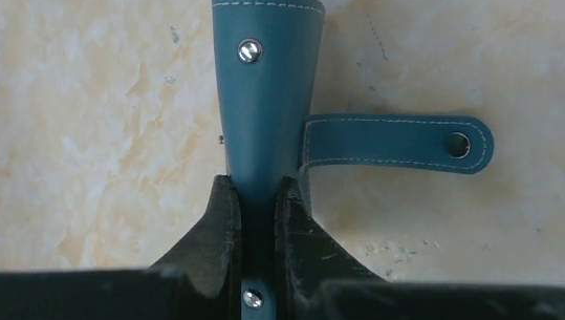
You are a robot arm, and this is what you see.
the teal card holder at <267, 89> camera distance (inches): 4.8
point <542, 102> vs point <412, 81> farther: point <412, 81>
distance from camera to point <405, 4> (inches): 7.0
point <175, 189> distance from lens (inches): 10.5
point <2, 147> depth value (inches): 15.3
3D distance between point <175, 189> and point <542, 102> (inches): 7.5
